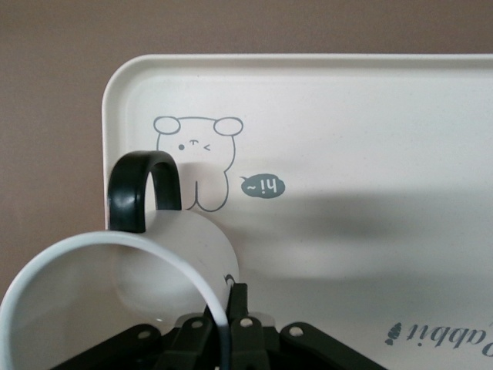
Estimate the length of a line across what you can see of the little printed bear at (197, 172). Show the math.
Physical span ≈ 6.0 cm
Endpoints: (197, 206), (198, 116)
Apparent span = √((198 - 197)² + (206 - 116)²) = 90 px
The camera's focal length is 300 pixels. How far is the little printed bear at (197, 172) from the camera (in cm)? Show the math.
Depth = focal length · physical span / apparent span = 300 · 6.0 / 90 = 20.0 cm
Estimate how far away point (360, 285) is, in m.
0.197
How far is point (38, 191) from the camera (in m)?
0.214
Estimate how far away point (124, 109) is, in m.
0.198
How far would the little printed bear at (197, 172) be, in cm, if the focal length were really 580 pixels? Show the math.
Depth = focal length · physical span / apparent span = 580 · 6.0 / 90 = 38.7 cm
